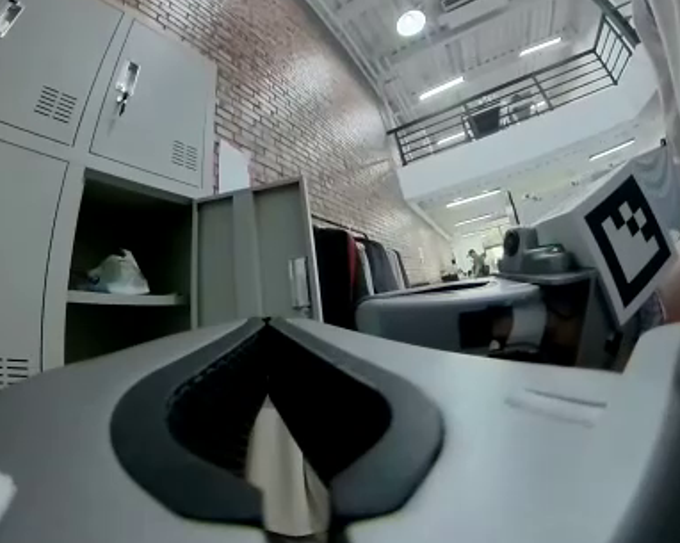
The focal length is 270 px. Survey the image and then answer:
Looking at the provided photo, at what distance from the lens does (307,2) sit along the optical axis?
2.799 m

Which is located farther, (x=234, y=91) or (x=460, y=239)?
(x=460, y=239)

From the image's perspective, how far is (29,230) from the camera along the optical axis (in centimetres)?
22.3

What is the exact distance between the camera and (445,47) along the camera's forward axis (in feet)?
13.742

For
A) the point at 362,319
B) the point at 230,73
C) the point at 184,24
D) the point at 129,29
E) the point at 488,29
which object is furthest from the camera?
the point at 488,29

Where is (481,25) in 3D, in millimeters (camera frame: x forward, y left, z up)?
(3600, -2993, 4208)

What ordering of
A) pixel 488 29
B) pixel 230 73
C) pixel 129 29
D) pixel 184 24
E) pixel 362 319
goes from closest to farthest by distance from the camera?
pixel 362 319, pixel 129 29, pixel 184 24, pixel 230 73, pixel 488 29

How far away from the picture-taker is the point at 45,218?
0.244 m

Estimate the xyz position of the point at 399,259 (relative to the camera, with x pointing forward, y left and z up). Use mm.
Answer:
(1815, -389, 74)

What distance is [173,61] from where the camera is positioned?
44.8cm

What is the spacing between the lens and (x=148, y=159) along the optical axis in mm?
408

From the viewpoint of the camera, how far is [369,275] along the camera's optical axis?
49.30 inches

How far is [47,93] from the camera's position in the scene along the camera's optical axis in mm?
207

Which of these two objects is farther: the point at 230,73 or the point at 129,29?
the point at 230,73

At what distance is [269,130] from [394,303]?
1672mm

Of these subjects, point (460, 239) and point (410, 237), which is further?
point (460, 239)

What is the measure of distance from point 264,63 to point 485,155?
151.19 inches

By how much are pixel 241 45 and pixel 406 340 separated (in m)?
2.040

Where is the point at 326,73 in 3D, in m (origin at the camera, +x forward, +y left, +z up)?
(2.720, 0.052, 2.377)

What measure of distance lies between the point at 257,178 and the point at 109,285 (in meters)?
1.095

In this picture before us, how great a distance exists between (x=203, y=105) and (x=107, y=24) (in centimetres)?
32.2

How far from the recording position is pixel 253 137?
4.390 ft

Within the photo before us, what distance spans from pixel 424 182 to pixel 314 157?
294.0 cm
